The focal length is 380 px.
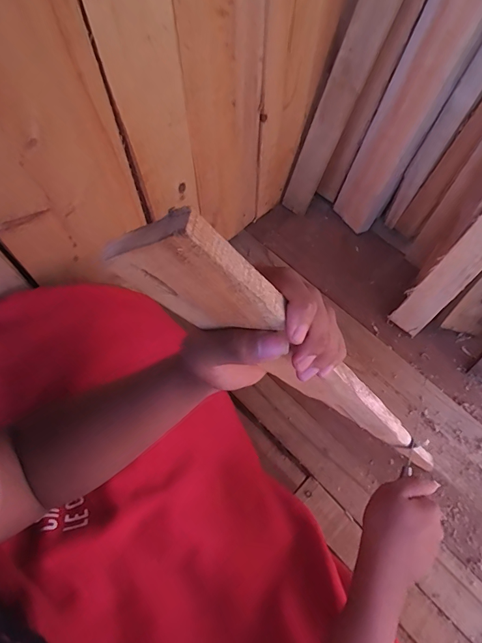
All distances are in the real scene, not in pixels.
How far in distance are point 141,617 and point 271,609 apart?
5.55 inches

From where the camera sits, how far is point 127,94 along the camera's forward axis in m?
0.42

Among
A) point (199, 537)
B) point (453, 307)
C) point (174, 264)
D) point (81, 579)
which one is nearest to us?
point (174, 264)

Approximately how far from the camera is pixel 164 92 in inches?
18.37

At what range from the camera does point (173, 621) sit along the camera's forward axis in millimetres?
383

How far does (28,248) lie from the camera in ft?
1.54

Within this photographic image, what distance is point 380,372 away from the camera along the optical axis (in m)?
0.69

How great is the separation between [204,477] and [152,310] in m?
0.22

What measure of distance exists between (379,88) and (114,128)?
0.49 meters

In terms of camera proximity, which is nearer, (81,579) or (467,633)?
(81,579)

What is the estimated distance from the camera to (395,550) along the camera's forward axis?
391 mm

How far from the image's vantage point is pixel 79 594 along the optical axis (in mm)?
376

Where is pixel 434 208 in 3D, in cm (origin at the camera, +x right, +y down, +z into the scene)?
(37.0, -21.7, 73.6)

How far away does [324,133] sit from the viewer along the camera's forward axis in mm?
715

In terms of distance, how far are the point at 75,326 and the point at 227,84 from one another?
390mm

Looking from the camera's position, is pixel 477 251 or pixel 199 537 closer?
pixel 199 537

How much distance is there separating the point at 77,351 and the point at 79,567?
0.736 ft

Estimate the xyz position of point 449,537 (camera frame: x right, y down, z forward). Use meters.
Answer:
(0.307, 0.319, 0.566)

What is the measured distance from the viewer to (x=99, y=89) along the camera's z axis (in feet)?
1.32

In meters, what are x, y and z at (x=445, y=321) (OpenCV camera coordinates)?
(0.374, 0.001, 0.701)

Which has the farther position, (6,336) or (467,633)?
(467,633)

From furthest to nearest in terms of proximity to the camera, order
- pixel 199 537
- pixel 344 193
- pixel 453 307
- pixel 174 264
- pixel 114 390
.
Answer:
pixel 344 193, pixel 453 307, pixel 199 537, pixel 114 390, pixel 174 264

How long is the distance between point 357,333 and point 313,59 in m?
0.47
